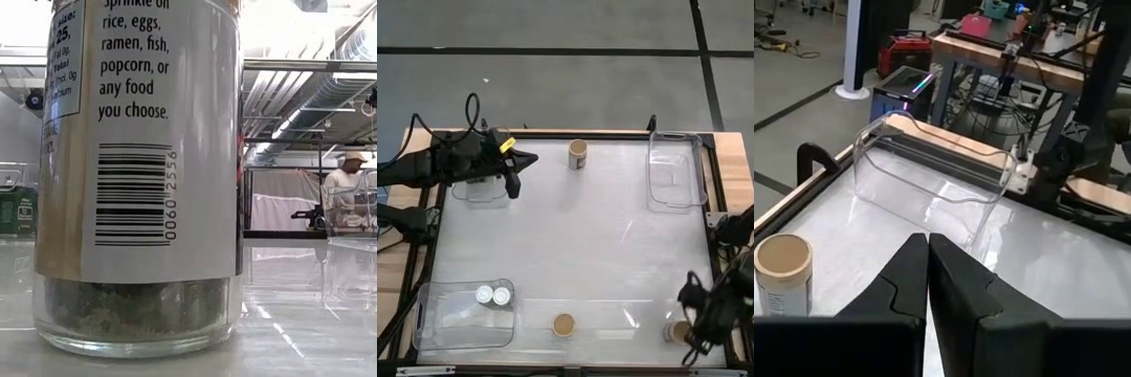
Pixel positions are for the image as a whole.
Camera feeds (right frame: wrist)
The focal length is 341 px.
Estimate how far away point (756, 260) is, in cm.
34.0
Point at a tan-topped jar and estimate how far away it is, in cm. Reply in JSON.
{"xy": [784, 274], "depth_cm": 33.4}
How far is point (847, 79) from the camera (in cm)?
303.6
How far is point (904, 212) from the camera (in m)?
0.600
